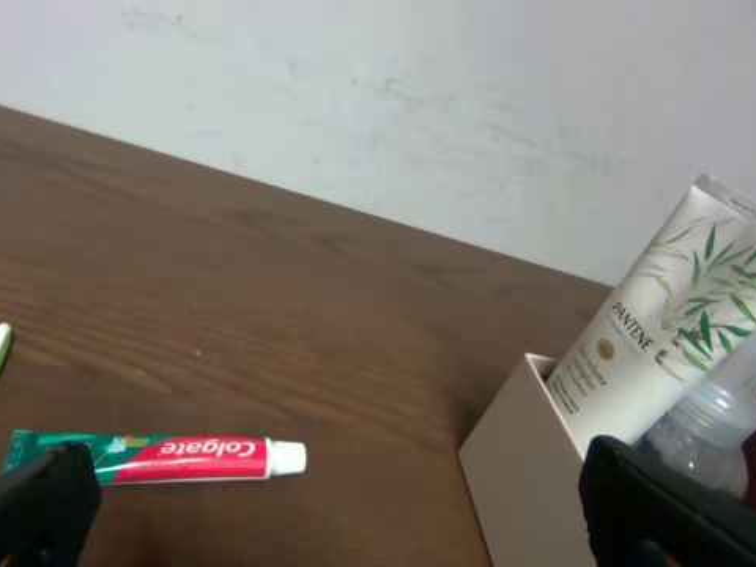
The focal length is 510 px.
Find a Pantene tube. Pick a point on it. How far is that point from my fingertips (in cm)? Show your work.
Where the fingertips would meet: pixel (321, 466), depth ≈ 9.5 cm
Pantene tube: pixel (726, 260), depth ≈ 20.8 cm
Ahead = object depth - fingertip depth = 20.8 - 9.5 = 11.3 cm
Right of the fingertips ≈ 16.5 cm
Down from the fingertips ≈ -4.4 cm
Total distance = √(ahead² + right² + down²) = √(11.3² + 16.5² + (-4.4)²) = 20.5 cm
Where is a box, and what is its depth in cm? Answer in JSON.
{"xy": [520, 455], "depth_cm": 27.3}
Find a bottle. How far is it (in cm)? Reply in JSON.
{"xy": [703, 430], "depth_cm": 23.7}
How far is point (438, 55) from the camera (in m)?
0.53
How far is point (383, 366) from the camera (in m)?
0.39
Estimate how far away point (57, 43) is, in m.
0.53
